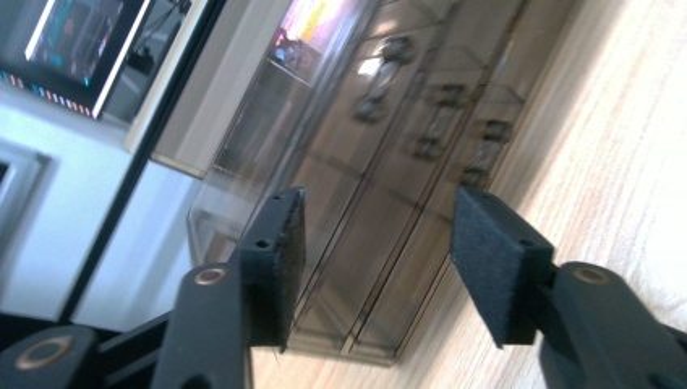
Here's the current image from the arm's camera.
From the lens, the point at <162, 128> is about 1.12m away.
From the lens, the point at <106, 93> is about 1.58m away.
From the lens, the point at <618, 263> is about 0.13m away.
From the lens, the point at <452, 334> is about 0.17m away.
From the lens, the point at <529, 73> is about 0.18m away.
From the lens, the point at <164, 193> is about 1.32m away.
